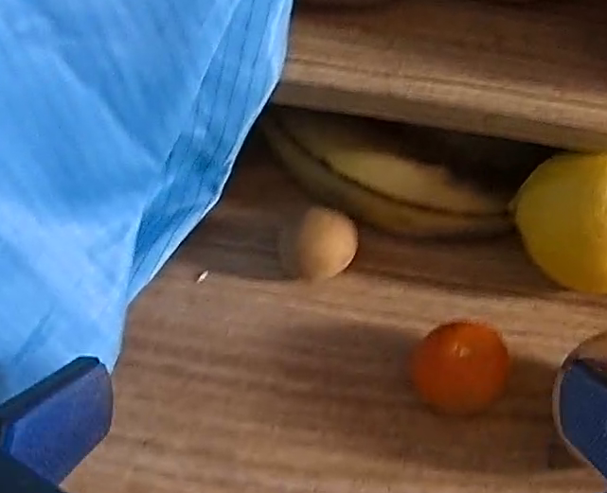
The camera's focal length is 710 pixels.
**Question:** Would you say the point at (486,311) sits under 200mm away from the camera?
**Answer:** nope

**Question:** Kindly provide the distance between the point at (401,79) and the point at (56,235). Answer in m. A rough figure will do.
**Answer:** 0.13

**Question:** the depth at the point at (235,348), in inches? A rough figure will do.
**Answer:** 10

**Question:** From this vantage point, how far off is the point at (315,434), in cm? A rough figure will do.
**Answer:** 24

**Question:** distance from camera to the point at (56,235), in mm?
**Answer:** 209

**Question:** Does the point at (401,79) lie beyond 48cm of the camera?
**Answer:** nope

